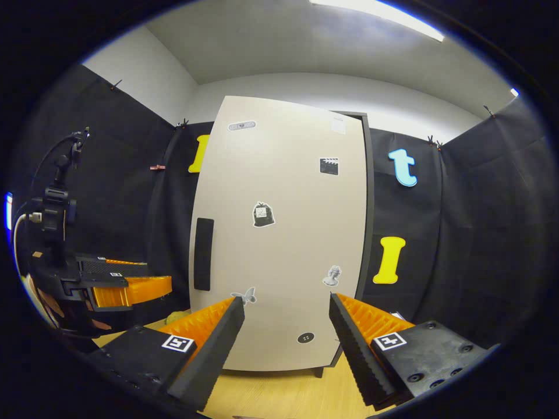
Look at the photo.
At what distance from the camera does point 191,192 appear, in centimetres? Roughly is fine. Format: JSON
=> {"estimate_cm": 107}
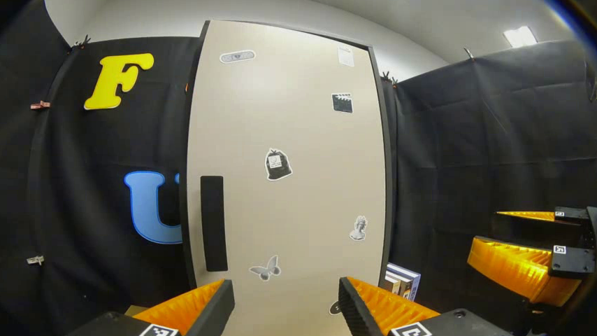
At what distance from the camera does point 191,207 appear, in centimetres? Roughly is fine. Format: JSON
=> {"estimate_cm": 32}
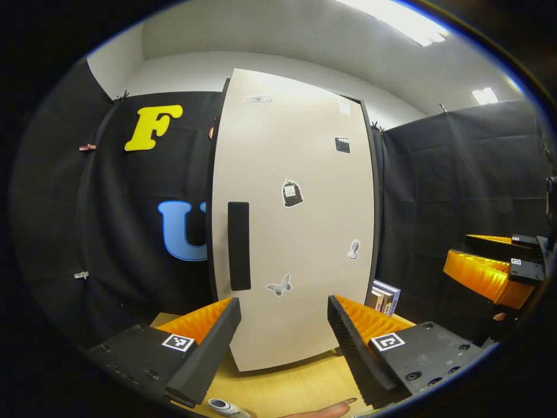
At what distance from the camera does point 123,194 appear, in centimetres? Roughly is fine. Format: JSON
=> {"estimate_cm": 66}
